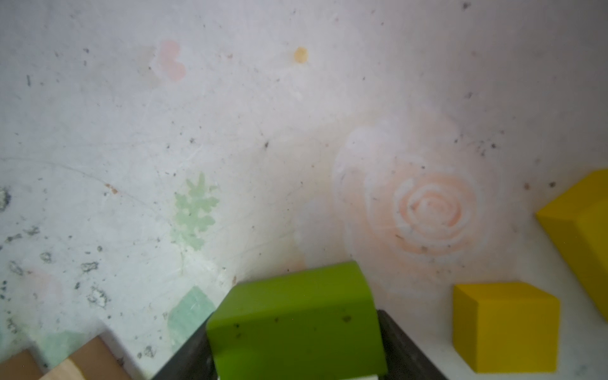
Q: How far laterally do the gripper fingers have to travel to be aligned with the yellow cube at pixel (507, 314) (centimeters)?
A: About 8.3 cm to the right.
